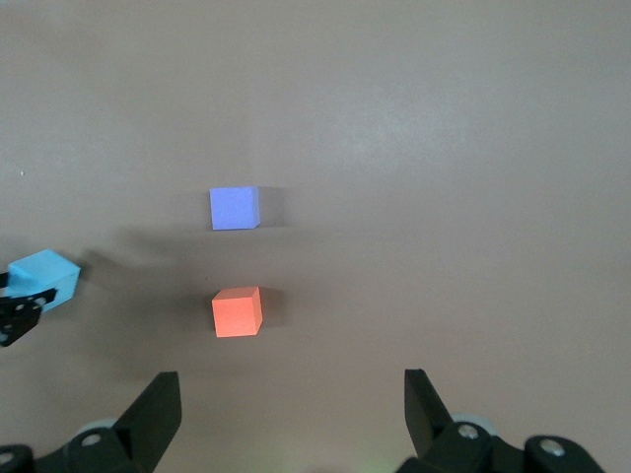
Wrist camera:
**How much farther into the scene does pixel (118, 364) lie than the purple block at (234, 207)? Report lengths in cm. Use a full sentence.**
Seen from the camera, pixel (118, 364) lies further off than the purple block at (234, 207) by about 11.3 cm.

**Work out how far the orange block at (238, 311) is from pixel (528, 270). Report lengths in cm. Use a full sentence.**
Between the orange block at (238, 311) and pixel (528, 270), the distance is 46.6 cm.

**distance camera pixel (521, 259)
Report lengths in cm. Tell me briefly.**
The photo places pixel (521, 259) at a depth of 60.9 cm.

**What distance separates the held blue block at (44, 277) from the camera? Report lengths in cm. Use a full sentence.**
The held blue block at (44, 277) sits 55.6 cm from the camera.

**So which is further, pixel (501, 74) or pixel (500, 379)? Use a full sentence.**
Seen from the camera, of pixel (501, 74) and pixel (500, 379) the further one is pixel (500, 379).

